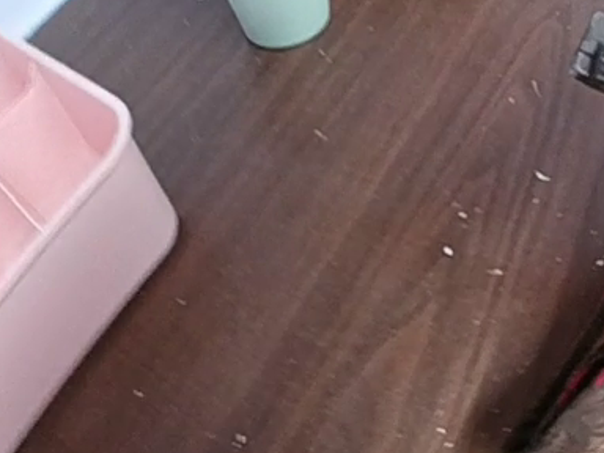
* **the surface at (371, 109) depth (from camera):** 30.0 centimetres
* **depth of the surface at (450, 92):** 29.5 centimetres
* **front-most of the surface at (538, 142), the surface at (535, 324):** the surface at (535, 324)
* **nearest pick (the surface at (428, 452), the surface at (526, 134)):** the surface at (428, 452)
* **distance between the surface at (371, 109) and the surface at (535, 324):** 15.3 centimetres
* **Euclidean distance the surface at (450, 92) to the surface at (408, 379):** 16.9 centimetres
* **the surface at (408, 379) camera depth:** 22.0 centimetres
